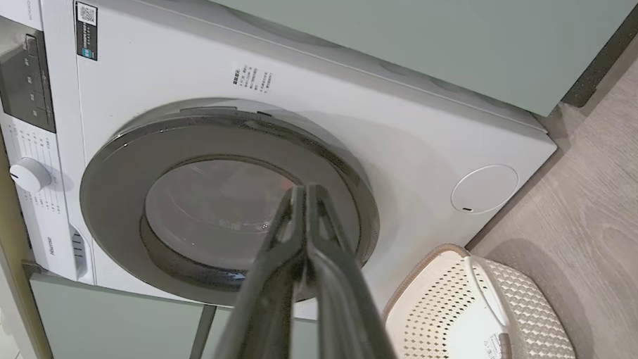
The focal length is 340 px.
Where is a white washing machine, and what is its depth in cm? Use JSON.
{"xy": [180, 109], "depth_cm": 45.6}
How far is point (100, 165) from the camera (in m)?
0.48
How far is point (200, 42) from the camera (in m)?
0.40
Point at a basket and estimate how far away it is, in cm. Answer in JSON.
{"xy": [477, 336], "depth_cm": 60.7}
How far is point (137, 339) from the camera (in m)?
0.85
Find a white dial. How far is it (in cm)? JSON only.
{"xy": [30, 174], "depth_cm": 52.4}
